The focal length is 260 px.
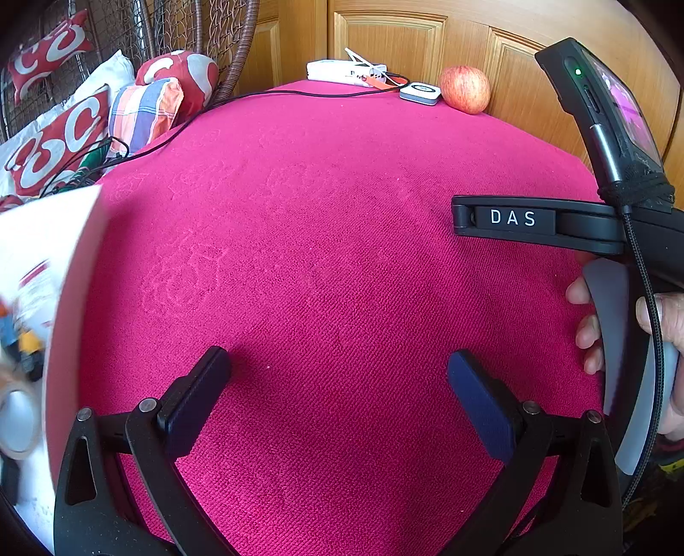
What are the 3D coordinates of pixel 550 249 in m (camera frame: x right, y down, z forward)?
(0.163, -0.024, 0.153)

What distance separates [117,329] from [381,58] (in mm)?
571

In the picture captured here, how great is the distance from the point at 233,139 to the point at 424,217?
0.22 meters

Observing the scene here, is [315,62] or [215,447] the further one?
[315,62]

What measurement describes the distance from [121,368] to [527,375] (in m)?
0.22

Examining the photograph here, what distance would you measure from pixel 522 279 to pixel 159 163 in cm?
36.3

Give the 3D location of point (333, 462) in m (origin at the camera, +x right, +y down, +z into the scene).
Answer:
(-0.002, 0.073, 0.087)

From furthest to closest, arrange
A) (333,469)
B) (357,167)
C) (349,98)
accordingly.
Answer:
(349,98)
(357,167)
(333,469)

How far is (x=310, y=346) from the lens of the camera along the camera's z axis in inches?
4.60

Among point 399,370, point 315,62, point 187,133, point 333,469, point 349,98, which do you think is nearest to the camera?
point 333,469

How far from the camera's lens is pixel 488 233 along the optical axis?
112mm

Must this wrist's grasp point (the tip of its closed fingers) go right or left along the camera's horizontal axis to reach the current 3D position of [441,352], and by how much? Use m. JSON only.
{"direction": "right", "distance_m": 0.049}

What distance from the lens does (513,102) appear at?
285 mm

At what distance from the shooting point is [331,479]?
0.271 feet

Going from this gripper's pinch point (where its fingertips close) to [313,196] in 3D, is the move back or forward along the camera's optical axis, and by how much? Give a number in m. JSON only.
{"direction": "forward", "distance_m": 0.049}

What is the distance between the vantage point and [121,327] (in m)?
0.12

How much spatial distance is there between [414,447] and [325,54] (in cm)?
65.0

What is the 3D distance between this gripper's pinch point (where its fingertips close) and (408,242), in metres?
0.08

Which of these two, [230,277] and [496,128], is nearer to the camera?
[230,277]

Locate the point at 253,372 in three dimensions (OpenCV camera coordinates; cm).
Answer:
(-3.8, 4.1, 10.9)

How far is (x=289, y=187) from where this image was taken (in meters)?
0.19

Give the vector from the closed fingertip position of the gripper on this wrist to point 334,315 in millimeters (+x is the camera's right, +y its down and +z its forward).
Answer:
(-2, -18, -4)

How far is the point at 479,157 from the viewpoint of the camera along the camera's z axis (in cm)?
22.6

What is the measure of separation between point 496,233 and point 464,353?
58mm

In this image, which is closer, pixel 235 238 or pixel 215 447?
pixel 215 447

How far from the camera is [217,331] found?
0.393 ft

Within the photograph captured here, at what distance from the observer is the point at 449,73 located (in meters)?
0.28
